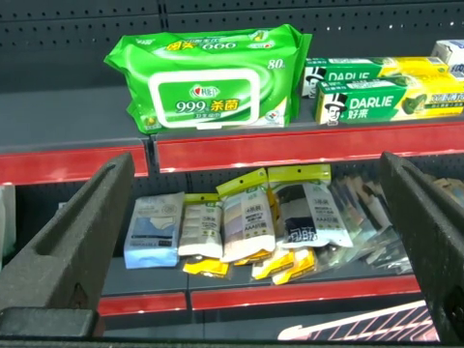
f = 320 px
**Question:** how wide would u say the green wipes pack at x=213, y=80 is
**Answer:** 104 mm

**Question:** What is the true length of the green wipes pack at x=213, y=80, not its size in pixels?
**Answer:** 182 mm

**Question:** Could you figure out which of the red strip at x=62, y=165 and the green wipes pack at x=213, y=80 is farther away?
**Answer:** the red strip

